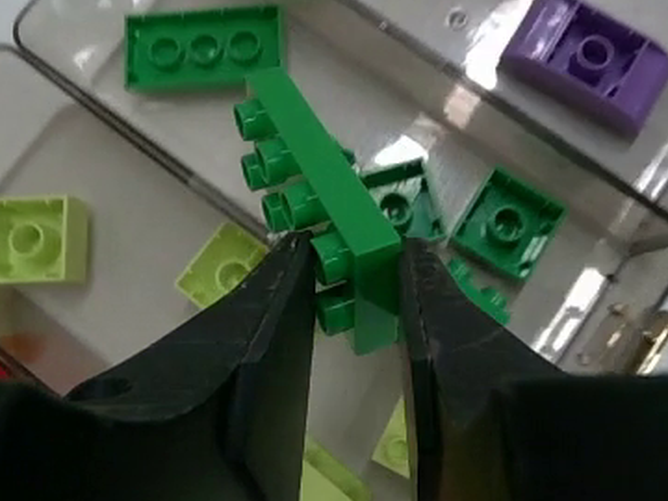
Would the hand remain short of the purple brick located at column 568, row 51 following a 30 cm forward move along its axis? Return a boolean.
False
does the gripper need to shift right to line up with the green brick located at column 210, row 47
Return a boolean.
False
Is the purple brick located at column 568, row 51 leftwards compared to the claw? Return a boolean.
False
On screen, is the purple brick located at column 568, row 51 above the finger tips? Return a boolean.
True.
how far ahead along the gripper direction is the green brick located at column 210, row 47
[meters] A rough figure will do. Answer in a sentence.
The forward offset of the green brick located at column 210, row 47 from the gripper's fingertips along the gripper's axis is 0.14 m.
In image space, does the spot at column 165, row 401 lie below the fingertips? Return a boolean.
True.
